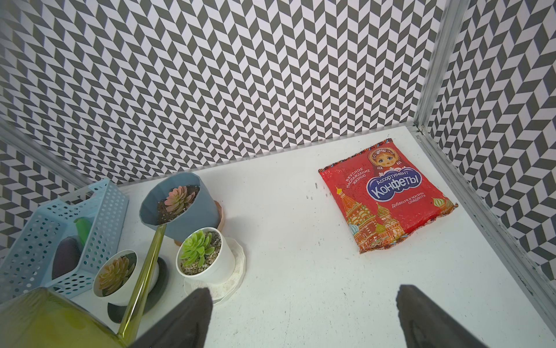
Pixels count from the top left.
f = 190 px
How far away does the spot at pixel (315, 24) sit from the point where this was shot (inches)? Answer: 17.4
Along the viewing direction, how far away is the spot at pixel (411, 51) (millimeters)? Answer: 500
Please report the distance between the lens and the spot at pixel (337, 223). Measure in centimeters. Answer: 45.6
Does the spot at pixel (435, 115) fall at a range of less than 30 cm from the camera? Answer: No.
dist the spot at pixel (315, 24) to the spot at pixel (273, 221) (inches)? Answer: 17.4
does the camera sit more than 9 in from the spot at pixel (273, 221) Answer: Yes.
